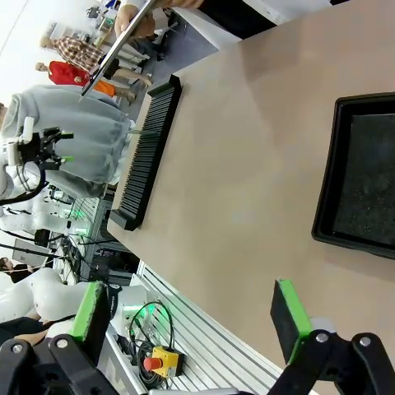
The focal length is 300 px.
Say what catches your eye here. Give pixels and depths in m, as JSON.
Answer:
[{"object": "tray", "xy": [328, 182], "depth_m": 0.345}]

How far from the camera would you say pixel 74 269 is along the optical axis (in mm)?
1997

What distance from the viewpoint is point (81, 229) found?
198.9cm

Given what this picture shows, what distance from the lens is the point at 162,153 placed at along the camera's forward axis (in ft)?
2.783

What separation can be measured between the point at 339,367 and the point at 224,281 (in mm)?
419

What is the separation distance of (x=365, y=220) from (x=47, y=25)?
5.211 metres

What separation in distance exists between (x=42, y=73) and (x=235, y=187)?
4781mm

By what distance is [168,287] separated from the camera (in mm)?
930

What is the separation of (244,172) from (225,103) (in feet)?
0.652

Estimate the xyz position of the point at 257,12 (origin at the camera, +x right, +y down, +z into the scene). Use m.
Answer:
(0.144, -0.429, 0.588)

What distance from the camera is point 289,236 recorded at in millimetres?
406

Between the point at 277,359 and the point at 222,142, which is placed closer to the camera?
the point at 277,359

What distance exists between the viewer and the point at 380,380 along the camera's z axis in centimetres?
6.7

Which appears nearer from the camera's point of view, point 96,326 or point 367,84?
point 96,326

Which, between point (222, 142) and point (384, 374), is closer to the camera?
point (384, 374)

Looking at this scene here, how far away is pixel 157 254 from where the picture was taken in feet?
2.360

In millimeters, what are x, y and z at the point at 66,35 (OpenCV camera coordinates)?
(-2125, -2708, 4041)

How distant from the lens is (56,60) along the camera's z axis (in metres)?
4.068
